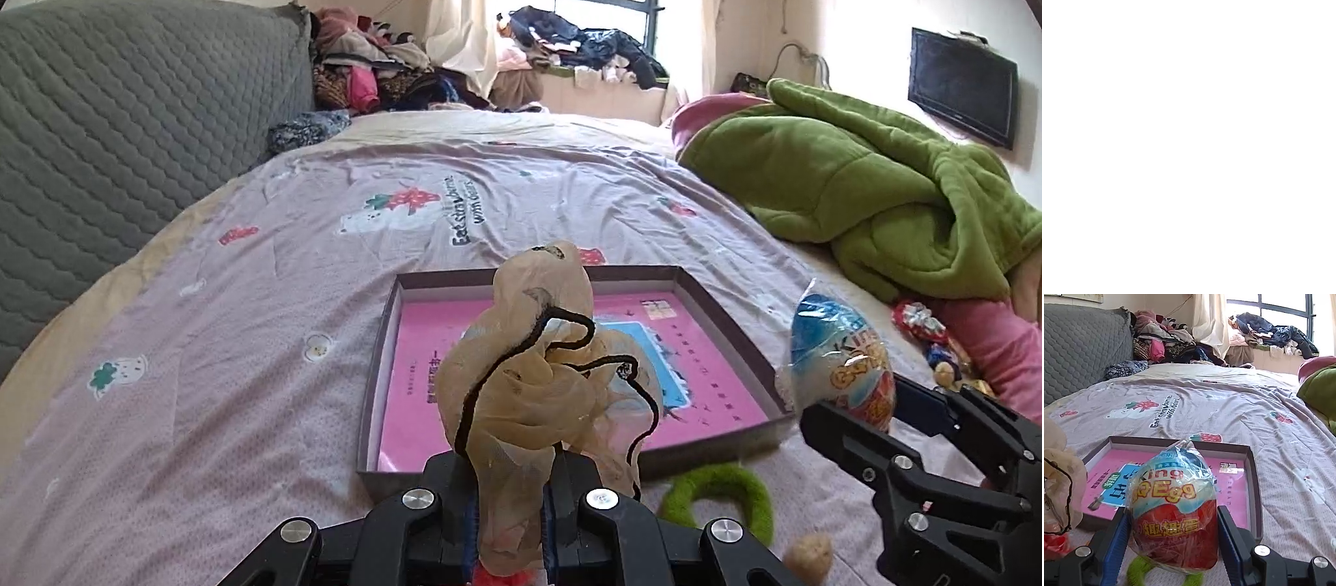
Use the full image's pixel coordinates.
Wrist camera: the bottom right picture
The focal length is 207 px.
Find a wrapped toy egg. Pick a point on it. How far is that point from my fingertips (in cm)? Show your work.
Where the fingertips would meet: at (1174, 515), depth ~ 12.9 cm
Wrapped toy egg: at (1175, 509), depth ~ 9.4 cm
Forward = object depth - fingertip depth = 9.4 - 12.9 = -3.5 cm
Right of the fingertips ~ 0.0 cm
Down from the fingertips ~ -1.3 cm
Distance = sqrt(forward**2 + right**2 + down**2) = sqrt((-3.5)**2 + 0.0**2 + (-1.3)**2) = 3.7 cm
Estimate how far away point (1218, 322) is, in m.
2.041
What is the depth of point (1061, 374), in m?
0.916
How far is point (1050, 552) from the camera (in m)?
0.184
